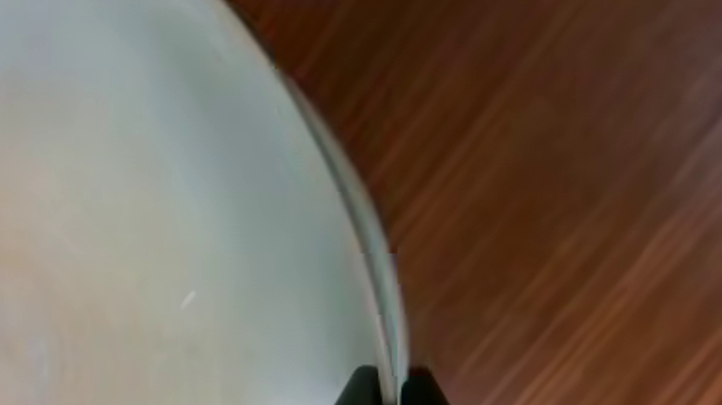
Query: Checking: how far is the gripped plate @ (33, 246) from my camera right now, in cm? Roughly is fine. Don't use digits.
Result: Fifteen centimetres
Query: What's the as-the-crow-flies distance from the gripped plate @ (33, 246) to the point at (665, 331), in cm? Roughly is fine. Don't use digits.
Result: Fifteen centimetres
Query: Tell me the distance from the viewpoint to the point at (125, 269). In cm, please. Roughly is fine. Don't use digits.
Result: Fourteen centimetres
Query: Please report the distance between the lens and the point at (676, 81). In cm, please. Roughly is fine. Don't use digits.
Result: Fourteen centimetres
